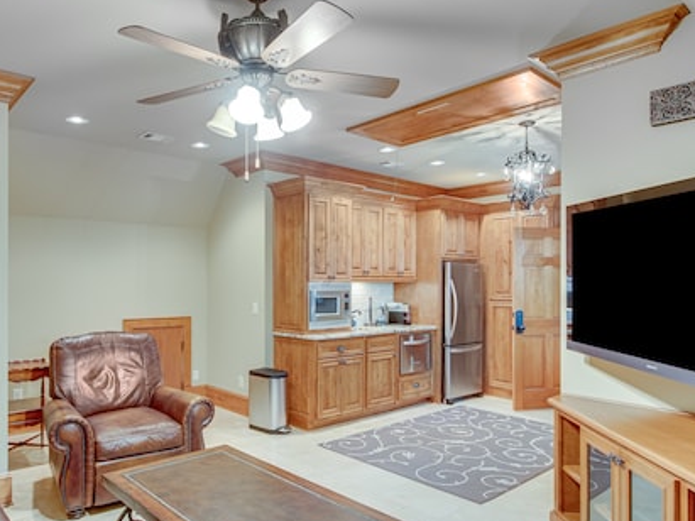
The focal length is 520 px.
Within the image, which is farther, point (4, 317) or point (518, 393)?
point (518, 393)

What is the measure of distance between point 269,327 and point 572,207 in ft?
10.8

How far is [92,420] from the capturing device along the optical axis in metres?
3.25

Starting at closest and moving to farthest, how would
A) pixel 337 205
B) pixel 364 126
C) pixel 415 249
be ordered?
pixel 364 126 → pixel 337 205 → pixel 415 249

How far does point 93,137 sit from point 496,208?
4908 mm

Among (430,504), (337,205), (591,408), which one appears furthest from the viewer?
(337,205)

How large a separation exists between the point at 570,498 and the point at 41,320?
15.9ft

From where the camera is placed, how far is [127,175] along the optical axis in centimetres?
507

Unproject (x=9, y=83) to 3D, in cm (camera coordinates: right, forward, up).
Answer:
(-211, 304, 110)

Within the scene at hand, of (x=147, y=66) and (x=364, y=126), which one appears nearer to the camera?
(x=147, y=66)

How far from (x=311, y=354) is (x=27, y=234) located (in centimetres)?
313

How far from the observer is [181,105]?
12.2 ft

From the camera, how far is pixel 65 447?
9.23 ft

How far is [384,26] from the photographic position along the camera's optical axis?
2681 millimetres

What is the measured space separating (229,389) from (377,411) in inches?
67.0

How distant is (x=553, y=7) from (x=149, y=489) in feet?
9.38

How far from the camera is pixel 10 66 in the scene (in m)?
2.91

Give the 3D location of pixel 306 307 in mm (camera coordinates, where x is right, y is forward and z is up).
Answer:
(-421, 5152, -470)

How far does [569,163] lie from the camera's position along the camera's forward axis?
316 cm

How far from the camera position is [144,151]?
4927mm

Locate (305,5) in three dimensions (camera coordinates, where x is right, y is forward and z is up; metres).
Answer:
(-0.21, 2.48, 1.19)

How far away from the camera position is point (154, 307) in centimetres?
575

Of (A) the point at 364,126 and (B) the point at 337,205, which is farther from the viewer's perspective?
(B) the point at 337,205
